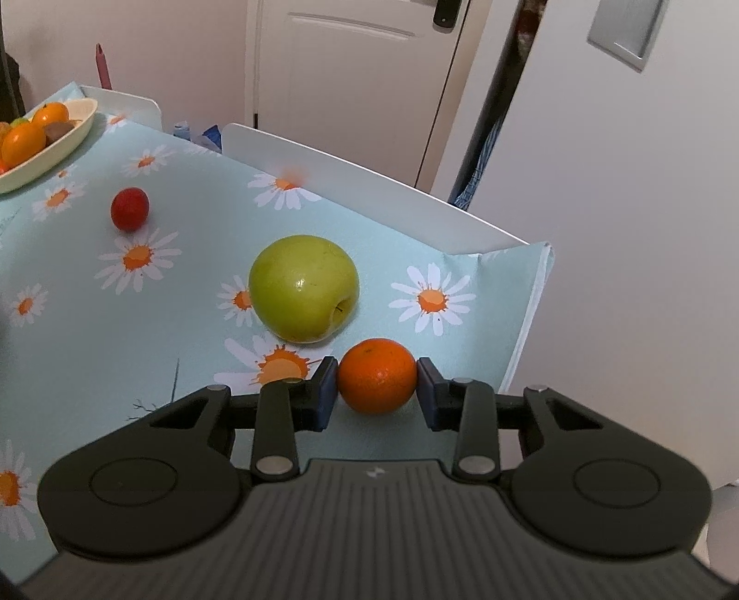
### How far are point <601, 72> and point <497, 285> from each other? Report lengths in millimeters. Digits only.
176

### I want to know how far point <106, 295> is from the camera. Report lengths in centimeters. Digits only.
17.4

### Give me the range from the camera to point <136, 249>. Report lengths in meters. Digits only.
0.202

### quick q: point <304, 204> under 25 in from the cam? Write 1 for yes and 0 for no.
1

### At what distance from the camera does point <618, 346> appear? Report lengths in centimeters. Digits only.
30.8

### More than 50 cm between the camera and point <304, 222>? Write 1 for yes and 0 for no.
0

